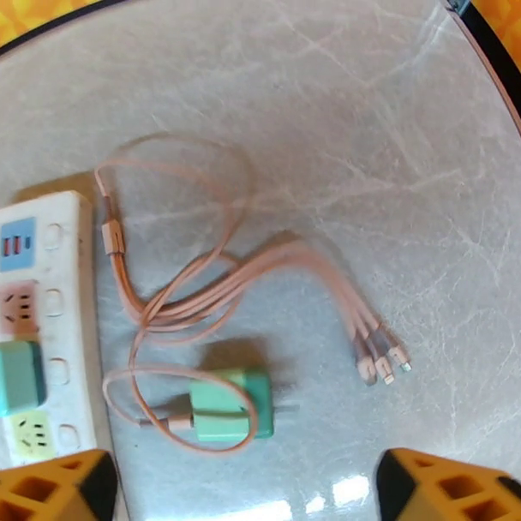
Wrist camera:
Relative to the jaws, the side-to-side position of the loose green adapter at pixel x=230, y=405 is 11 mm to the left.
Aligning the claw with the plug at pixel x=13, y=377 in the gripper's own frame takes 129 mm to the left and 35 mm down.
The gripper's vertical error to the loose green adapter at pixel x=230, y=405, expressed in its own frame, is 66 mm down.
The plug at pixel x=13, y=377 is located 147 mm from the end effector's fingertips.
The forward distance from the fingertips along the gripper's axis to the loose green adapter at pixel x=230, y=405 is 82 mm.
